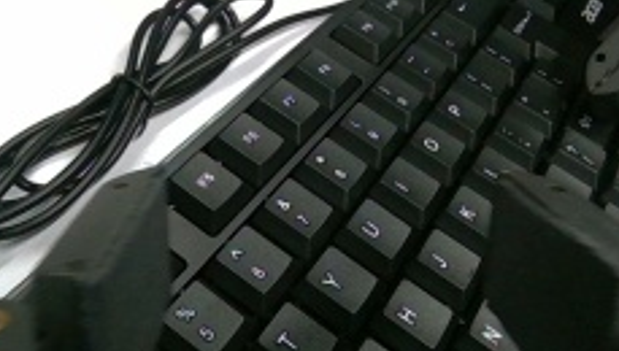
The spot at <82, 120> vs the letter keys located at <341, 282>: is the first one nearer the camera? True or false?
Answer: false
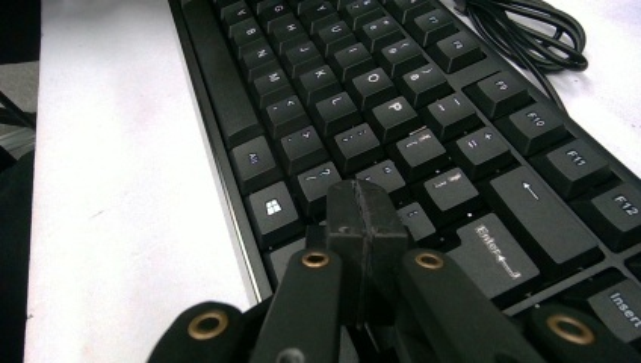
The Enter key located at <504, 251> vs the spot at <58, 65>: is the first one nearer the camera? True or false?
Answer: true
